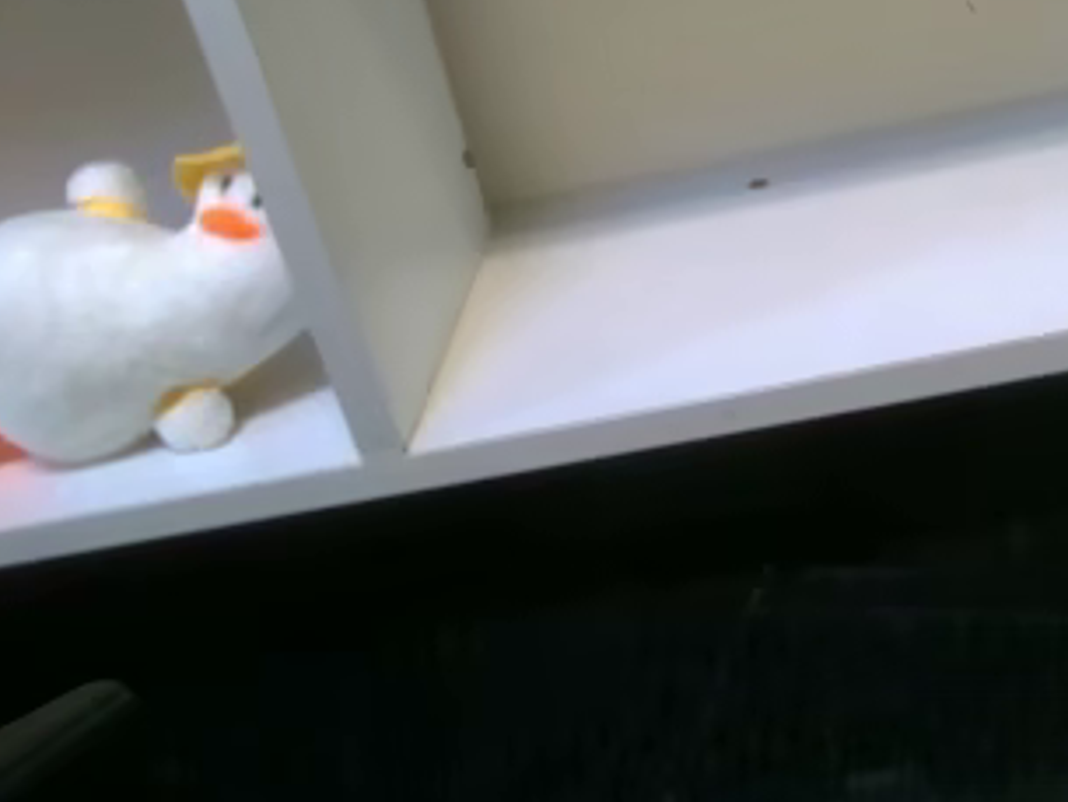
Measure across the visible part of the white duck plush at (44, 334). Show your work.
Actual size: about 7.5 cm
Endpoints: (23, 217), (68, 462)
Apparent size = sqrt((68 - 23)^2 + (462 - 217)^2) = 249 px
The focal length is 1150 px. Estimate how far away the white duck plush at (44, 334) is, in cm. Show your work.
Distance from the camera = focal length * actual size / apparent size = 1150 * 7.5 / 249 = 34.6 cm
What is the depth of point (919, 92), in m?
0.474
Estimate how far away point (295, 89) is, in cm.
28.9
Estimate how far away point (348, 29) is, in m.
0.339
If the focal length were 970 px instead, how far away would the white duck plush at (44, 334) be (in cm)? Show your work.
Distance from the camera = focal length * actual size / apparent size = 970 * 7.5 / 249 = 29.2 cm
